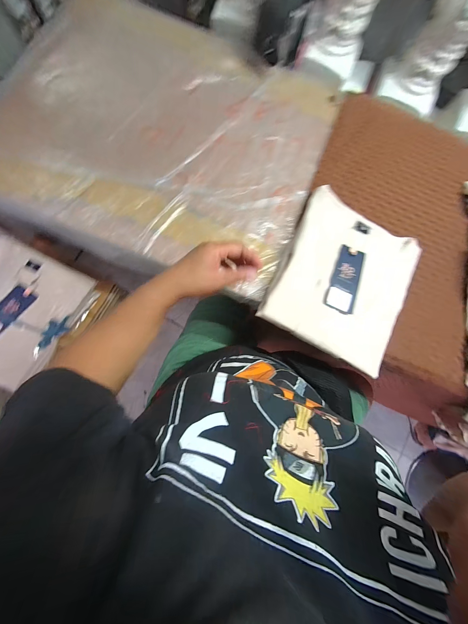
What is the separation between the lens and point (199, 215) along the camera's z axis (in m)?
0.404

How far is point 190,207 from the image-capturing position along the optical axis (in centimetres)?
40.5

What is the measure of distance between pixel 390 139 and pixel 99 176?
57.3 cm

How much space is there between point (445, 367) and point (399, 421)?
877 mm

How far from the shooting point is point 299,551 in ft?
0.470

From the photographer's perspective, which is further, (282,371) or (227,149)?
(227,149)

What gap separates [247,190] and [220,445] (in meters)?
0.418

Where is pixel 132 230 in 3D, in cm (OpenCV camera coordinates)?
(-17.6, -14.1, 39.6)

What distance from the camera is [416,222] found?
0.455 metres

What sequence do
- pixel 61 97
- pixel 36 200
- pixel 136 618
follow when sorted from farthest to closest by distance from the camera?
pixel 61 97, pixel 36 200, pixel 136 618

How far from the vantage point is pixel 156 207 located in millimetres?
406

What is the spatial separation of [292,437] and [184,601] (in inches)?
5.26

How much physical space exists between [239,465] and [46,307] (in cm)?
52.2

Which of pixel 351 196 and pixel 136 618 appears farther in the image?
pixel 351 196

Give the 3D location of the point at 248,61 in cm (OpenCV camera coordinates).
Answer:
(2.9, -51.3, 46.9)

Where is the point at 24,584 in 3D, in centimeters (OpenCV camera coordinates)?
(-13.6, 17.6, 14.8)

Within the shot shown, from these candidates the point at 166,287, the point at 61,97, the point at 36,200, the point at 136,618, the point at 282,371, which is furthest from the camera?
the point at 61,97

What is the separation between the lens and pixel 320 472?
194 millimetres

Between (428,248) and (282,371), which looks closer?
(282,371)

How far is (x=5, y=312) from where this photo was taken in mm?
457

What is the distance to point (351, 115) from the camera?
0.468m

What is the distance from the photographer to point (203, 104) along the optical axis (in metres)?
0.440
